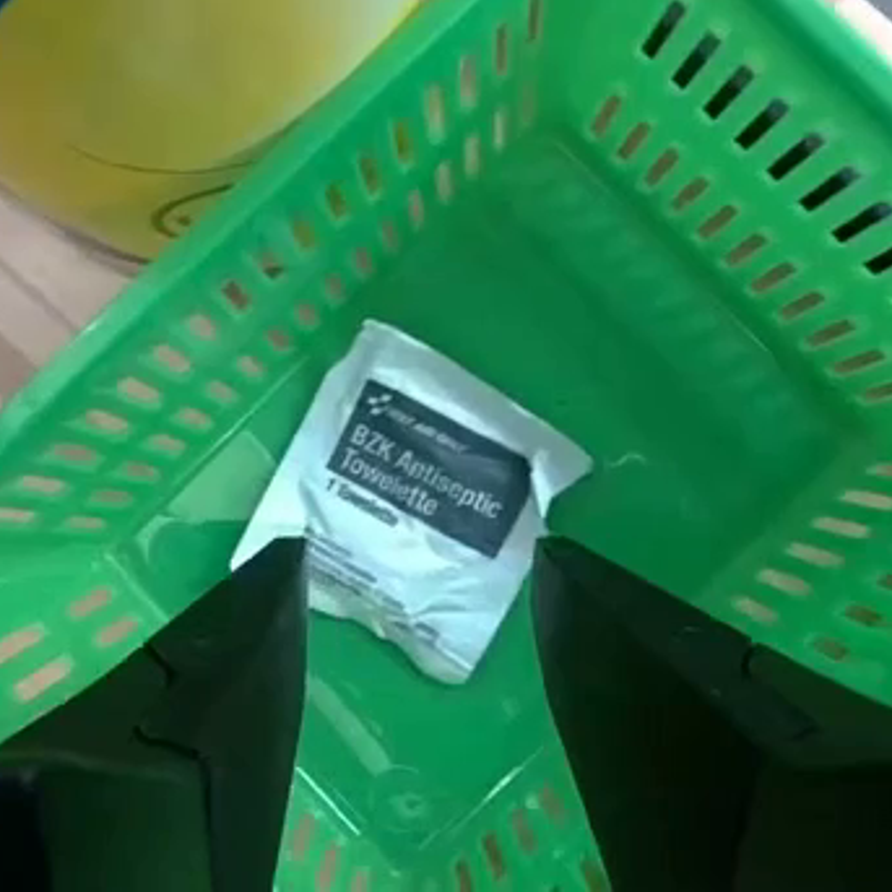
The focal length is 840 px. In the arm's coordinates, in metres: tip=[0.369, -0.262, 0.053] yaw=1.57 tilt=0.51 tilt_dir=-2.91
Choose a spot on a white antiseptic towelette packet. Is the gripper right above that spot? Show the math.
White antiseptic towelette packet: at (406, 498)
Spot straight below the gripper: (439, 559)
Error right in the image ≈ -0.006 m
Error up in the image ≈ 0.011 m
Image right, in the arm's axes = (cos(yaw), sin(yaw)) = (cos(1.57), sin(1.57)) = (0.001, 1.000)
Image up, in the arm's axes = (-sin(yaw), cos(yaw)) = (-1.000, 0.001)
Move = error right × image right + error up × image up = -0.006 × (0.001, 1.000) + 0.011 × (-1.000, 0.001) = (-0.011, -0.006) m
Goal = tip + move = (0.369, -0.262) + (-0.011, -0.006) = (0.358, -0.268) m
Length of the move = √((-0.011)² + (-0.006)²) = 0.013 m
Lined up (within 0.02 m)? 0.013 < 0.02, so yes
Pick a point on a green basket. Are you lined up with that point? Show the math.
Green basket: at (726, 451)
Spot straight below the gripper: (439, 559)
Error right in the image ≈ 0.055 m
Error up in the image ≈ 0.020 m
Image right, in the arm's axes = (cos(yaw), sin(yaw)) = (cos(1.57), sin(1.57)) = (0.001, 1.000)
Image up, in the arm's axes = (-sin(yaw), cos(yaw)) = (-1.000, 0.001)
Move = error right × image right + error up × image up = 0.055 × (0.001, 1.000) + 0.020 × (-1.000, 0.001) = (-0.020, 0.055) m
Goal = tip + move = (0.369, -0.262) + (-0.020, 0.055) = (0.349, -0.207) m
Length of the move = √((-0.020)² + 0.055²) = 0.059 m
Lined up (within 0.02 m)? 0.059 ≥ 0.02, so no
